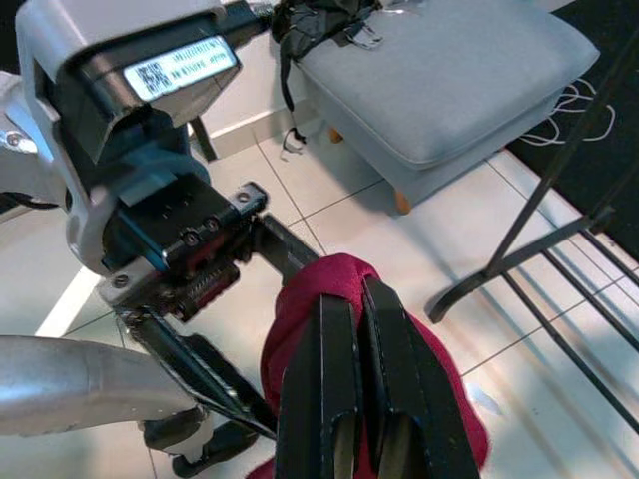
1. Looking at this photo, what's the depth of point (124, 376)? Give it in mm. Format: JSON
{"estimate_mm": 449}
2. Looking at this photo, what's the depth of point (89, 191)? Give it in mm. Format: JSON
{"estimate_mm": 146}
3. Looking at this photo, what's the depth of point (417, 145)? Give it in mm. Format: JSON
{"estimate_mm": 753}
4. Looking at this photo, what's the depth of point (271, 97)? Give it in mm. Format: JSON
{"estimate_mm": 1134}
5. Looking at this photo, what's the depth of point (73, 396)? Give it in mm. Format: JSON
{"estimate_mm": 397}
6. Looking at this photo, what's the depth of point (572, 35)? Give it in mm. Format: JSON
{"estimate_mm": 847}
